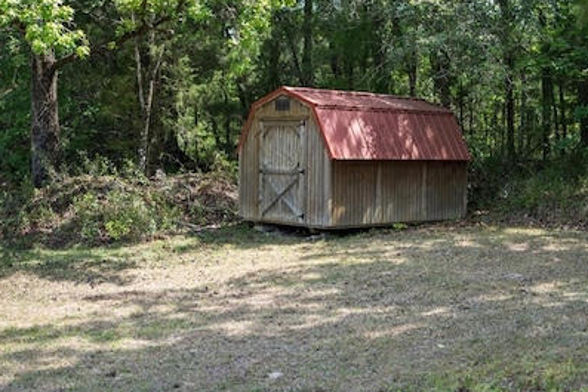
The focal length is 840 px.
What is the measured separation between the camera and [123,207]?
1437 centimetres

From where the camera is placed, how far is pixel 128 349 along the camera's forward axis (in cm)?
717

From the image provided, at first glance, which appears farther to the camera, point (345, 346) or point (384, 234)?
point (384, 234)

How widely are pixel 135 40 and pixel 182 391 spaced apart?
12934mm

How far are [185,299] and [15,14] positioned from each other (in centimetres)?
415

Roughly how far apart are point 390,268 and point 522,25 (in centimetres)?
771

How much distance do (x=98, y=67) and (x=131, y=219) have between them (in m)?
5.82

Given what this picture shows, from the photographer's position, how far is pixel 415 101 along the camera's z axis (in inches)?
628

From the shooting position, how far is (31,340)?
7556 mm

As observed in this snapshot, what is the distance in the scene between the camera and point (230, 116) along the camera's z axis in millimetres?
22332

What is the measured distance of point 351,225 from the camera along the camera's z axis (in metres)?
14.1

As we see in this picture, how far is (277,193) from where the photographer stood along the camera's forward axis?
14.6 m

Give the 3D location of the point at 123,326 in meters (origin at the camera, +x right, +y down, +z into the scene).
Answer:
(-1.60, 1.22, 8.09)

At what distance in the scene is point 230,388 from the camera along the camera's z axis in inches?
233

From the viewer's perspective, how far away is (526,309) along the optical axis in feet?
25.5

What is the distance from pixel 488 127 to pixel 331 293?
12014 mm

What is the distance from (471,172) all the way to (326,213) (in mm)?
4714

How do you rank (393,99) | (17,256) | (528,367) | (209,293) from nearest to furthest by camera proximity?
(528,367) → (209,293) → (17,256) → (393,99)

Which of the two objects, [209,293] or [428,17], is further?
[428,17]

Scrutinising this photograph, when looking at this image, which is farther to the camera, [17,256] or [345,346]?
[17,256]

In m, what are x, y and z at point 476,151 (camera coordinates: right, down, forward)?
(4.00, -0.97, 18.19)

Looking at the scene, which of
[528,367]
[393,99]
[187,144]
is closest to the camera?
[528,367]

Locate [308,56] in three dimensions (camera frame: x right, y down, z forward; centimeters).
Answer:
(37, -351, 2105)
